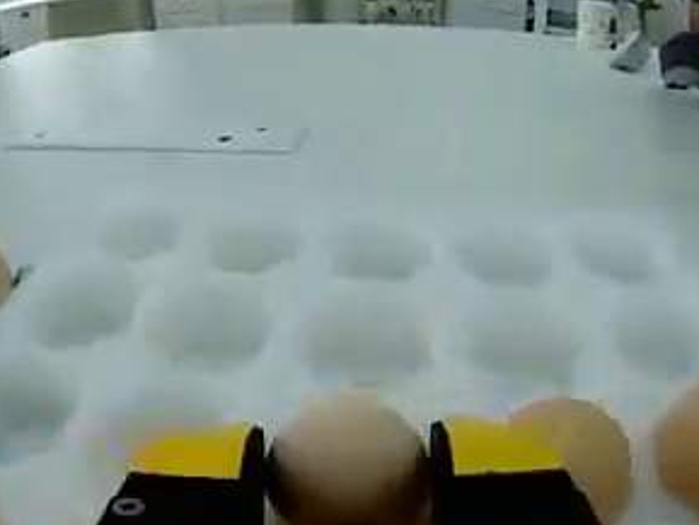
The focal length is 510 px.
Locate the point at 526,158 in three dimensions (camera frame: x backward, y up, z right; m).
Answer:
(-0.370, 0.077, 0.136)

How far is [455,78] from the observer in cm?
56.3

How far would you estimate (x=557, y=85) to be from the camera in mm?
551

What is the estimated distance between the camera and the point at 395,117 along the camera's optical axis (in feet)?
1.468

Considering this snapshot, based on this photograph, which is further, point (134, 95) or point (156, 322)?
point (134, 95)

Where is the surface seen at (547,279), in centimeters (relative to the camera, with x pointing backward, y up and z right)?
(-19.7, -0.9, 8.0)

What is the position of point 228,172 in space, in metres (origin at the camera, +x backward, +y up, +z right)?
(-0.352, 0.062, -0.086)

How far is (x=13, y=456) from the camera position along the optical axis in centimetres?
12.2

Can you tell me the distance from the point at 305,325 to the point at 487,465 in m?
0.101

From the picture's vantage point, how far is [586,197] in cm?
31.9

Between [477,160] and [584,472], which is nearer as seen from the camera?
[584,472]

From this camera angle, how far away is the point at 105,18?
292.1 cm

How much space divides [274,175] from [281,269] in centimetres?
15.8

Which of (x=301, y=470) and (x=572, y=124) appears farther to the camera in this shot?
(x=572, y=124)

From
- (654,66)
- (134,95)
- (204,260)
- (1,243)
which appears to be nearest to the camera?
(204,260)

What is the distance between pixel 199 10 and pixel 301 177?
2516 millimetres

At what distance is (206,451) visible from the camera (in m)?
0.093

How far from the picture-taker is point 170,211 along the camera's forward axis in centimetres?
24.2

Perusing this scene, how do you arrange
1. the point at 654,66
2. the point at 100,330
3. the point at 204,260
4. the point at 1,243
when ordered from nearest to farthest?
1. the point at 100,330
2. the point at 204,260
3. the point at 1,243
4. the point at 654,66

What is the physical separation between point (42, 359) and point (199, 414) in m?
0.065

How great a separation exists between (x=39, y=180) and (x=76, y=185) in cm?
4.0

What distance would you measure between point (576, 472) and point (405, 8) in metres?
5.896

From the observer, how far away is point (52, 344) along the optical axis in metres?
0.163
